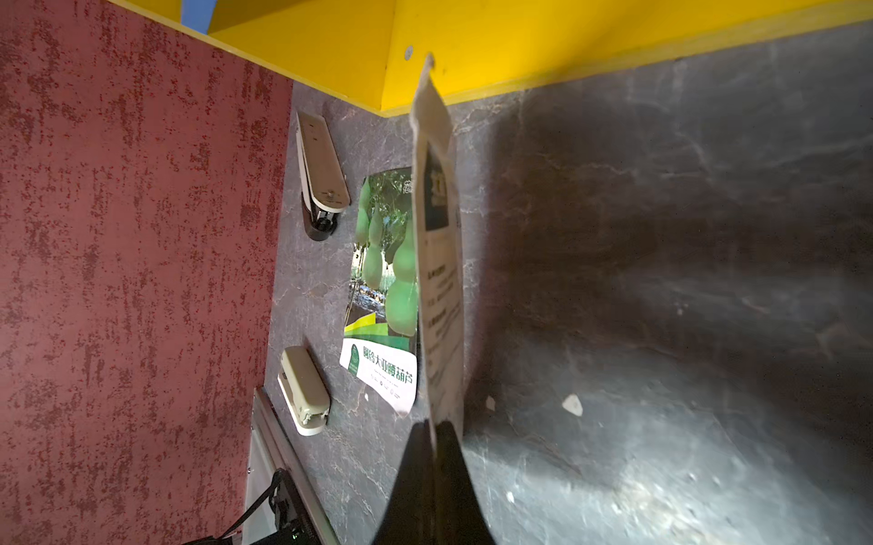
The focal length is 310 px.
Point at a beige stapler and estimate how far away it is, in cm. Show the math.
Pixel: (301, 384)
Endpoints: (287, 348), (320, 431)
Apparent size = sqrt((320 - 287)**2 + (431 - 348)**2) = 89 px
Physical size ~ 10.3 cm
Distance = focal length * physical size / apparent size = 310 * 10.3 / 89 = 35.9 cm
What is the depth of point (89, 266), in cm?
42.7
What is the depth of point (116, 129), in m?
0.42
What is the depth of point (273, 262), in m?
0.58
